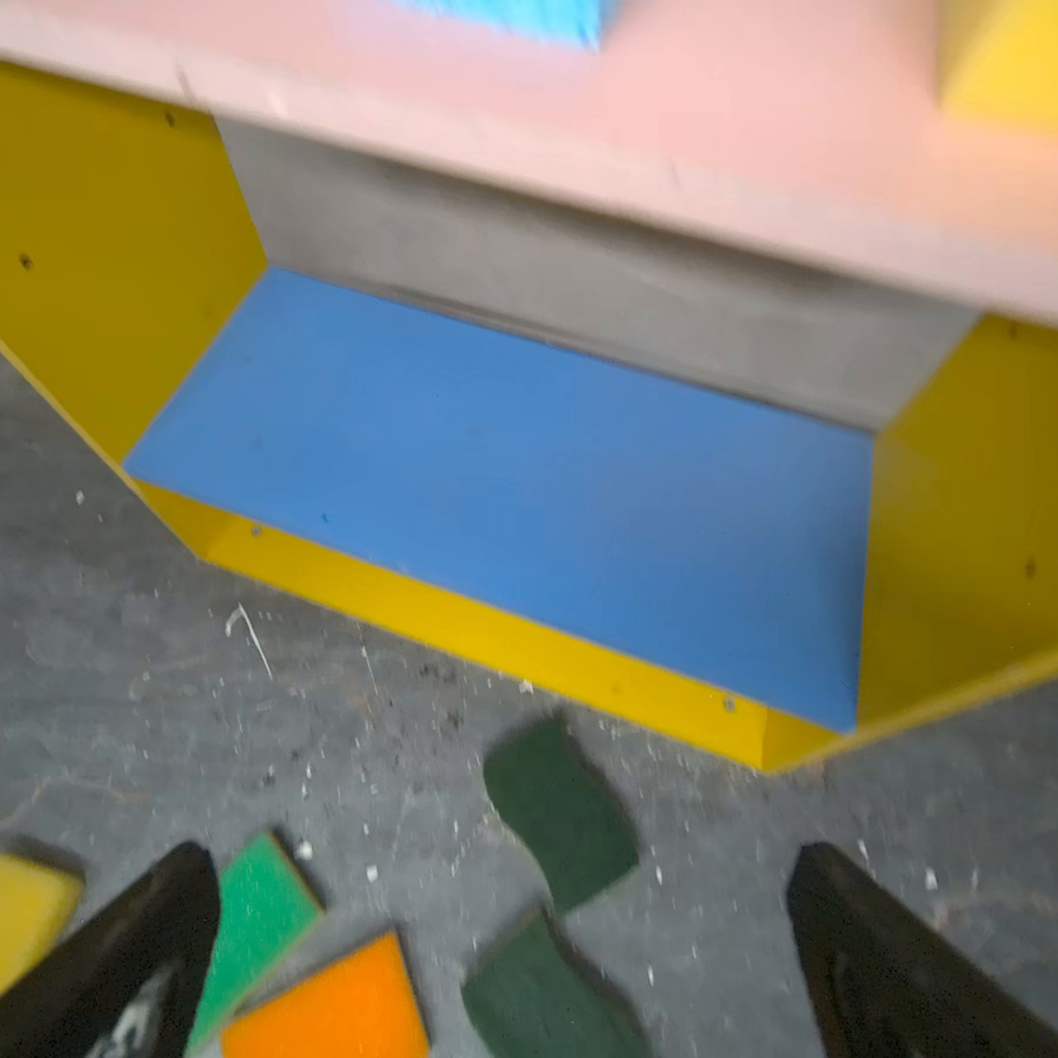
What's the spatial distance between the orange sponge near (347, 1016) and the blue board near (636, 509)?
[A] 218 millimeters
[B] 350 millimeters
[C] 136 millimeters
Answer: B
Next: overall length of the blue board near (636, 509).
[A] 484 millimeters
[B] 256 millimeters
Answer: A
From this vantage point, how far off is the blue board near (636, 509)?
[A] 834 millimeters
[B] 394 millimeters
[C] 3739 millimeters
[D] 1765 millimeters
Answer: B
